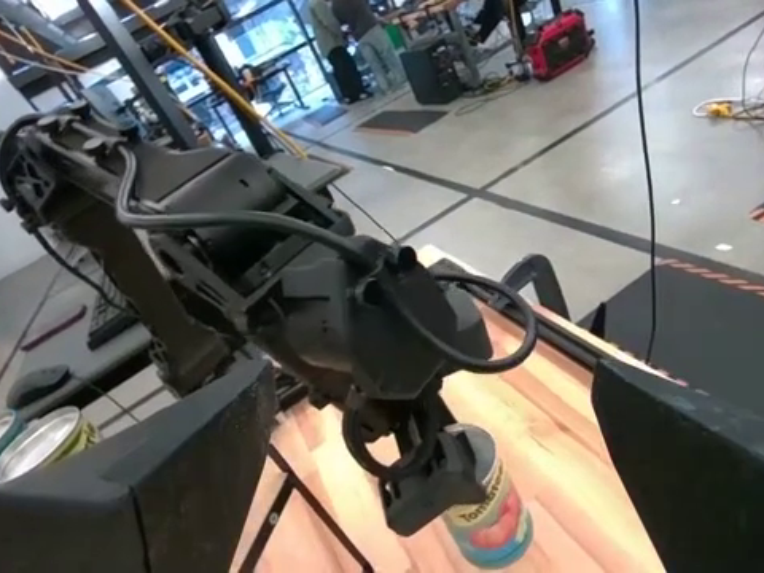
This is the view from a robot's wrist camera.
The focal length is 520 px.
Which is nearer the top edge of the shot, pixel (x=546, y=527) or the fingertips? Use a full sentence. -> The fingertips are closer to the top edge than pixel (x=546, y=527).
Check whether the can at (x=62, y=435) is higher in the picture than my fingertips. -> No.
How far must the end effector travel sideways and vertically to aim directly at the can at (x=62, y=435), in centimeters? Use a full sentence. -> The lateral and vertical move bringing the gripper in line with the can at (x=62, y=435) is 24.8 centimetres to the left and 17.3 centimetres down.
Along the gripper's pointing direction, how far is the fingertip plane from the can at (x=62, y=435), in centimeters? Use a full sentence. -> Projected onto the approach axis, the distance from the fingertips to the can at (x=62, y=435) comes to 21.4 centimetres.
